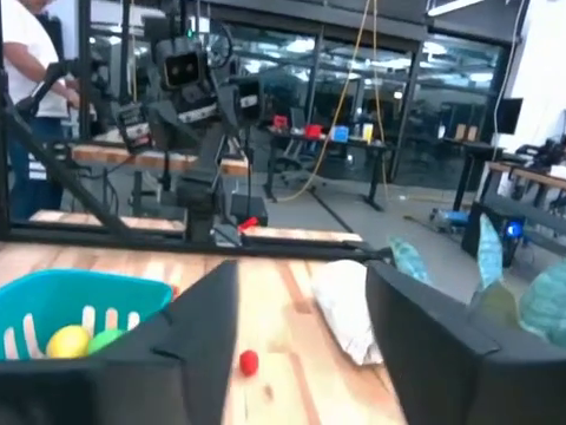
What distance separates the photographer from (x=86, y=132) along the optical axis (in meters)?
1.976

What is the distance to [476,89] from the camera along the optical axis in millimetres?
4931

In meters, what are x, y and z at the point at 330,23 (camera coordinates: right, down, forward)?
(0.583, -2.315, 4.689)

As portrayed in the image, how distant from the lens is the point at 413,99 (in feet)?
16.304

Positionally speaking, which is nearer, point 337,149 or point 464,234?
point 464,234

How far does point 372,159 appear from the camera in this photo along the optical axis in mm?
5217

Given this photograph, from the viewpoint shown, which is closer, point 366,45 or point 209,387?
point 209,387

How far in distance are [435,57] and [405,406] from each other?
547.9 centimetres

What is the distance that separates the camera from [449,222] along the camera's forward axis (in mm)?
4410

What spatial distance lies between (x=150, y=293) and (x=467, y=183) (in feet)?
16.263

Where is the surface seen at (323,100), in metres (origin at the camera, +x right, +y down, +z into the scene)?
(0.524, -1.443, 4.987)

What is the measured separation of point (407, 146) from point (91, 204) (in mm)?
4967

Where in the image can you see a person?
(35, 71)

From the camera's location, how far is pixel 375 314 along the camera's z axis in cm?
9.9

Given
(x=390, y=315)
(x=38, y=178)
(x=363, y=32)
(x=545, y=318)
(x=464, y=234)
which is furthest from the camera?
(x=363, y=32)

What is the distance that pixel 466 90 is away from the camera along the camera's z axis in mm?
4934

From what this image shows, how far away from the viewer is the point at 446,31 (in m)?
4.754

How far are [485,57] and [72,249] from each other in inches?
214.74
